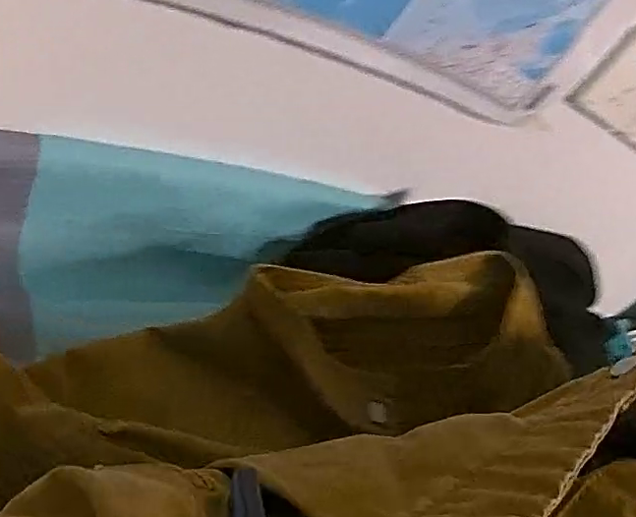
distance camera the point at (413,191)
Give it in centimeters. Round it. 44 centimeters
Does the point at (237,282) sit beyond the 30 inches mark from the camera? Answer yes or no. no
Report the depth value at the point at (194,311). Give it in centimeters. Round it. 35 centimeters
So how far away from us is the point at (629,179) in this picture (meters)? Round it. 0.53 meters
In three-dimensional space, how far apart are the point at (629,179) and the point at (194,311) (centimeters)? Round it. 43 centimeters
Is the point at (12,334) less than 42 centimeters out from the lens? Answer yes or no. yes
